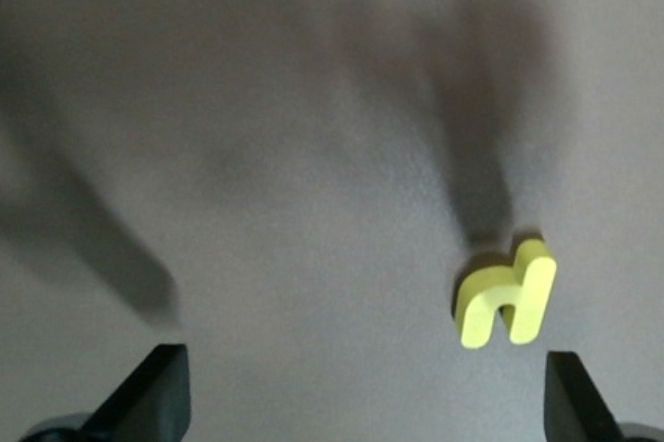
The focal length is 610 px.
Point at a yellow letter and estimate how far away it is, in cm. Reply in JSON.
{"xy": [517, 288], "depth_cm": 16.2}
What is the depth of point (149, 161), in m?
0.133
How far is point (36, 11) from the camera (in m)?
0.112
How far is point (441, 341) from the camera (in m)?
0.181
